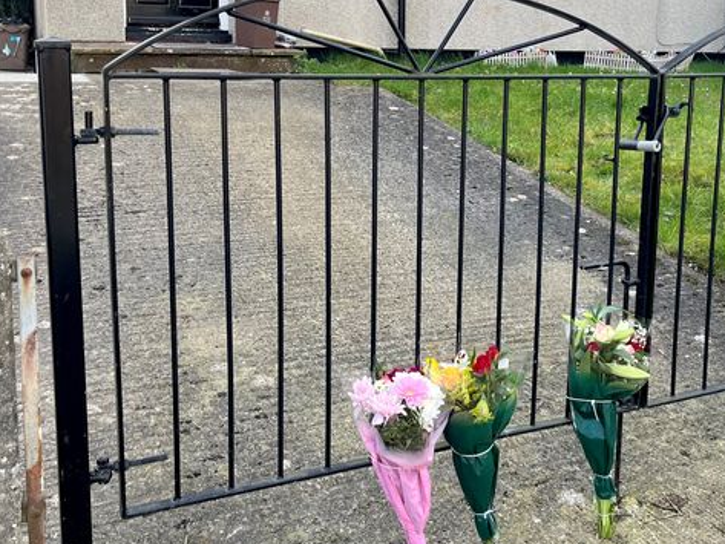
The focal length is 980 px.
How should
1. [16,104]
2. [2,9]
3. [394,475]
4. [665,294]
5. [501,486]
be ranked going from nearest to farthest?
[394,475]
[501,486]
[665,294]
[16,104]
[2,9]

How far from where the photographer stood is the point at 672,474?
312cm

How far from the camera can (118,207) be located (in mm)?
5179

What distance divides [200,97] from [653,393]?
5.10m

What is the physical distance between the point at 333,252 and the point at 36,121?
2.81 m

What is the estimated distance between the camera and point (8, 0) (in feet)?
30.7

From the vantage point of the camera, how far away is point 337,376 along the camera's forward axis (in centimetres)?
370

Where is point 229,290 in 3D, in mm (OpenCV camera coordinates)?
(-336, 47, 2512)

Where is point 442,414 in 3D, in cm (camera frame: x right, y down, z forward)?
(20, 35, 239)

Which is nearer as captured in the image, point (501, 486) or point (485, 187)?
point (501, 486)

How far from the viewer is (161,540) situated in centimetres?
275

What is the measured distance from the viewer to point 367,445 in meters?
2.40

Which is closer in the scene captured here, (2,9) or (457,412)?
(457,412)

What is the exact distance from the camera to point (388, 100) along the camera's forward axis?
312 inches

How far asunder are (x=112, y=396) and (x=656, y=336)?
2.28 meters

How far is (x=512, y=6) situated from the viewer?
10734mm

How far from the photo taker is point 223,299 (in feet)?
14.2

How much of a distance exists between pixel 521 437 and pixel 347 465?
3.03 feet

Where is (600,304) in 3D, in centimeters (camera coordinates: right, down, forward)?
(76, 10, 307)

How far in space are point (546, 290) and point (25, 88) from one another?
4786 mm

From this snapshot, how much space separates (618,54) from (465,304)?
27.5 ft

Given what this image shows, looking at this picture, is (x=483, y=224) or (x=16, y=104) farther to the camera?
(x=16, y=104)

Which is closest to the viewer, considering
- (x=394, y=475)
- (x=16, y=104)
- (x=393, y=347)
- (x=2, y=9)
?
(x=394, y=475)
